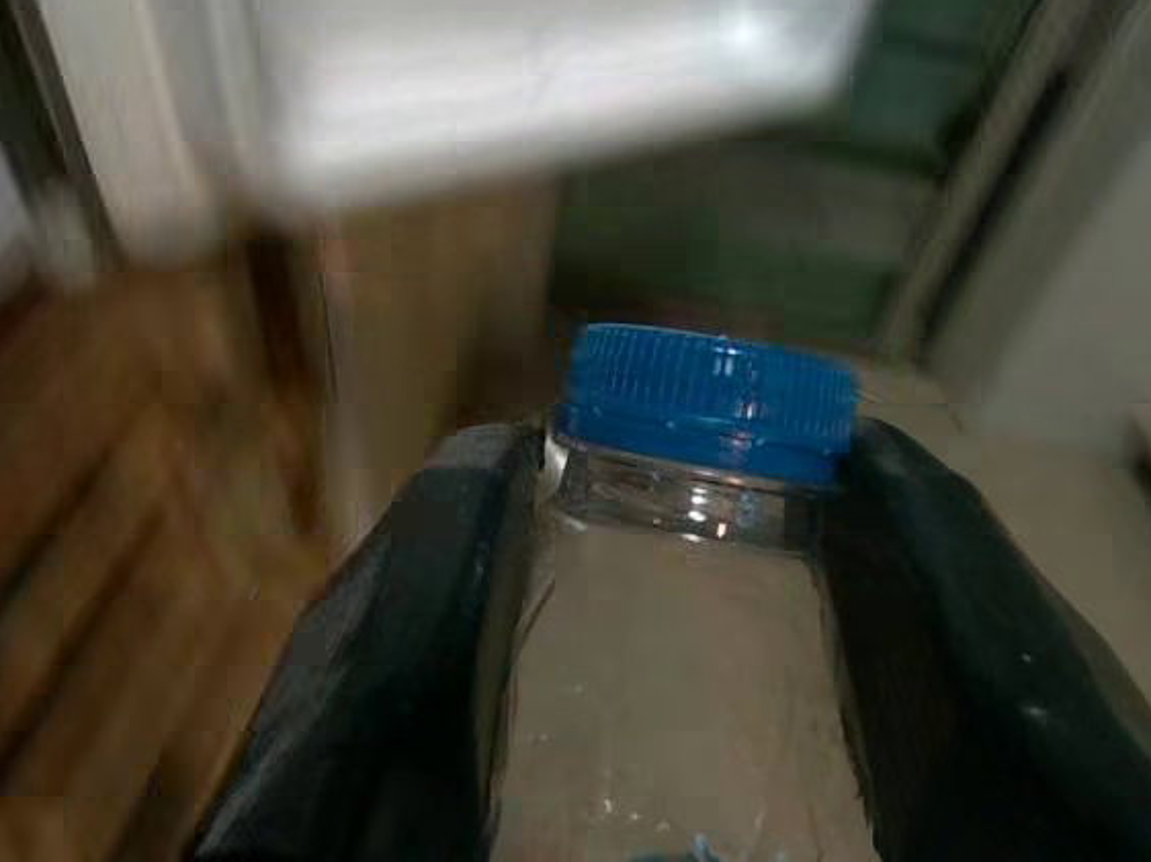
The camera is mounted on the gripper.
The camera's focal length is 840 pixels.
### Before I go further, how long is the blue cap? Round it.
About 3 cm.

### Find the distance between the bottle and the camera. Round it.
About 9 cm.

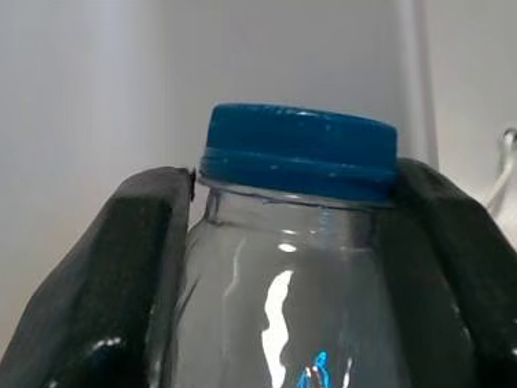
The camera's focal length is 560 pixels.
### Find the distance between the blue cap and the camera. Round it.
About 8 cm.

